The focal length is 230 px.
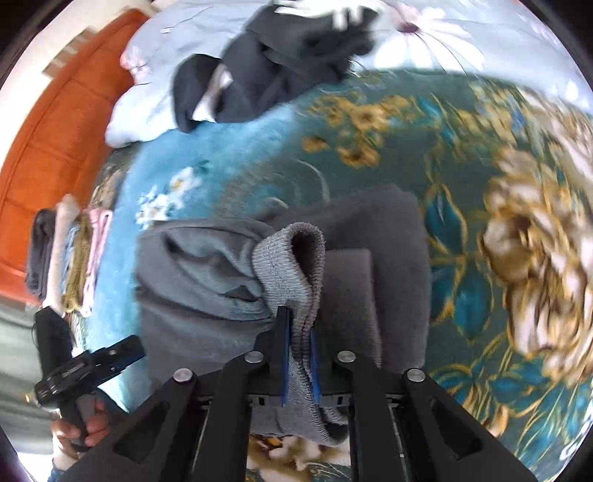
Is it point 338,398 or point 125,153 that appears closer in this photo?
point 338,398

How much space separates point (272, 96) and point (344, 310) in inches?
11.67

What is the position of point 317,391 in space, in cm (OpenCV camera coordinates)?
(0.7, 4.6, 6.7)

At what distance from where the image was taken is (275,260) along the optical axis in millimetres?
115

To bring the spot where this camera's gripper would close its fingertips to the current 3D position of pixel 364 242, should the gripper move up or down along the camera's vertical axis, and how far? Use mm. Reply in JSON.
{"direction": "up", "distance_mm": 45}

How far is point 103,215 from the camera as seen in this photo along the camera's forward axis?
46.8 centimetres

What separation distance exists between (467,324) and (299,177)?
210 mm

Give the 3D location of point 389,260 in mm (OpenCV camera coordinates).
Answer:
(63, 4, 145)

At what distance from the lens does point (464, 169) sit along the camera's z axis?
15.7cm

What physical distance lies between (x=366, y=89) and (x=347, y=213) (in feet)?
0.64

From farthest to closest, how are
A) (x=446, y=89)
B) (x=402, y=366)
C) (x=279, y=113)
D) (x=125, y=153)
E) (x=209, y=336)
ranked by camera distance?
(x=125, y=153)
(x=279, y=113)
(x=446, y=89)
(x=209, y=336)
(x=402, y=366)

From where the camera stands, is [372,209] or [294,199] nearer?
[372,209]

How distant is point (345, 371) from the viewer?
72mm

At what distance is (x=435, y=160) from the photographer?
17.1 centimetres

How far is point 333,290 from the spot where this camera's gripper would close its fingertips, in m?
0.03

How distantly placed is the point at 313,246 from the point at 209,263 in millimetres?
73

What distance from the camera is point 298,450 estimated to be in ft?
0.51

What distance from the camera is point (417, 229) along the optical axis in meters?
0.15

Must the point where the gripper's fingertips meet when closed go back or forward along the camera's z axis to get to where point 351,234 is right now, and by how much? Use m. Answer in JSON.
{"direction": "forward", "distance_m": 0.030}

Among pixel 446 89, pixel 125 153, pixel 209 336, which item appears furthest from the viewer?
pixel 125 153

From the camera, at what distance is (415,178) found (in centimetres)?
17.7

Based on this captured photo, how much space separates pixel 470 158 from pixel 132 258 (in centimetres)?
54.0

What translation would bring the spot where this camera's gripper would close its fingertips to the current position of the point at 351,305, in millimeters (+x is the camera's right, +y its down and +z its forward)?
(32, -7, 0)

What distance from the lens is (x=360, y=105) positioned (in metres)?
0.22

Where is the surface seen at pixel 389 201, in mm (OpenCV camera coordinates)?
(69, -39, 155)

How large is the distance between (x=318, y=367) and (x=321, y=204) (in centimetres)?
16.2
